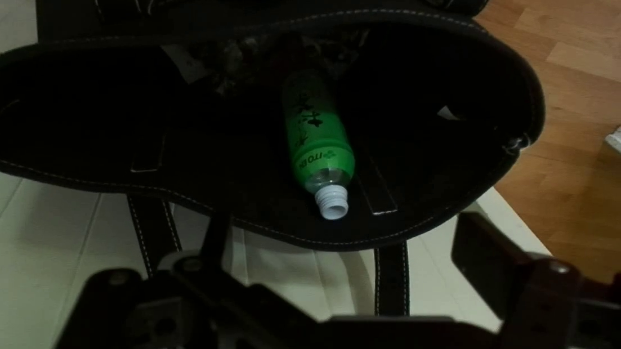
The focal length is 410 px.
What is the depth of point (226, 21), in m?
0.272
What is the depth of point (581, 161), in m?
1.392
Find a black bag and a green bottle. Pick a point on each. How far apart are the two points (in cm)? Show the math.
Black bag: pixel (86, 116), depth ≈ 37.7 cm
Green bottle: pixel (321, 153), depth ≈ 41.4 cm
Difference across the image ≈ 22.1 cm
Depth difference = 41.4 − 37.7 = 3.7 cm
Straight-line distance = √(difference across the image² + depth difference²) = √(22.1² + 3.7²) = 22.4 cm
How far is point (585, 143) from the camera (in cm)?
134.3
